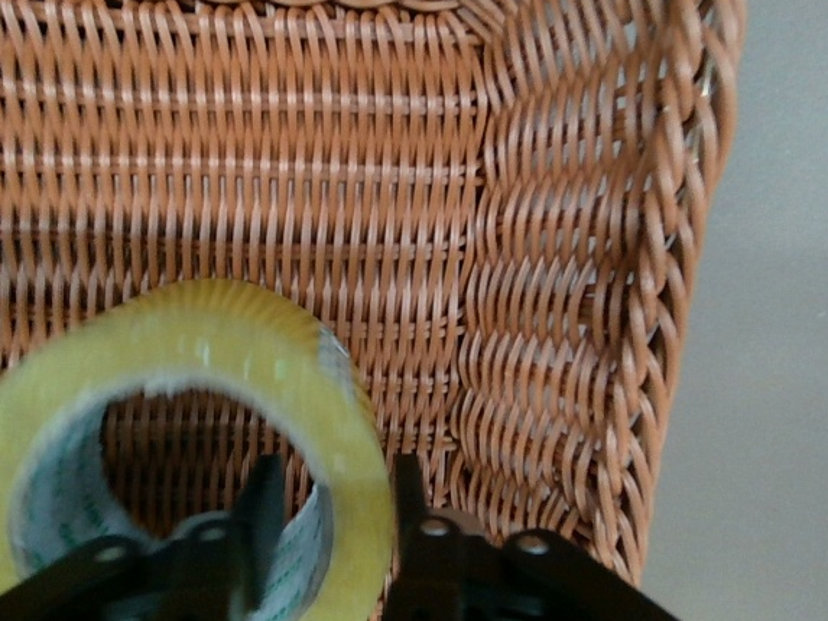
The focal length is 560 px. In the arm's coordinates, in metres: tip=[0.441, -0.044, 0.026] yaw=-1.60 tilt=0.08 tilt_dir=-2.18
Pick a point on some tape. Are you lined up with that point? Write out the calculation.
Tape: at (28, 497)
Spot straight below the gripper: (336, 485)
Offset right in the image: about -0.073 m
Offset up in the image: about 0.014 m (measured in the arm's xy plane; from this camera angle, the point appears below the landing spot)
Image right, in the arm's axes = (cos(yaw), sin(yaw)) = (cos(-1.60), sin(-1.60)) = (-0.029, -1.000)
Image up, in the arm's axes = (-sin(yaw), cos(yaw)) = (1.000, -0.029)
Move = offset right * image right + offset up * image up = -0.073 * (-0.029, -1.000) + 0.014 * (1.000, -0.029) = (0.016, 0.073) m
Target = tip + move = (0.441, -0.044) + (0.016, 0.073) = (0.457, 0.029) m
Distance to move = sqrt(0.016^2 + 0.073^2) = 0.075 m
Lined up (within 0.02 m)? 0.075 >= 0.02, so no
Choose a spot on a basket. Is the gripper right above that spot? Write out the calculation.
Basket: at (451, 139)
Spot straight below the gripper: (336, 485)
Offset right in the image: about 0.037 m
Offset up in the image: about 0.101 m
Image right, in the arm's axes = (cos(yaw), sin(yaw)) = (cos(-1.60), sin(-1.60)) = (-0.029, -1.000)
Image up, in the arm's axes = (-sin(yaw), cos(yaw)) = (1.000, -0.029)
Move = offset right * image right + offset up * image up = 0.037 * (-0.029, -1.000) + 0.101 * (1.000, -0.029) = (0.100, -0.040) m
Target = tip + move = (0.441, -0.044) + (0.100, -0.040) = (0.541, -0.084) m
Distance to move = sqrt(0.100^2 + (-0.040)^2) = 0.108 m
Lined up (within 0.02 m)? 0.108 >= 0.02, so no
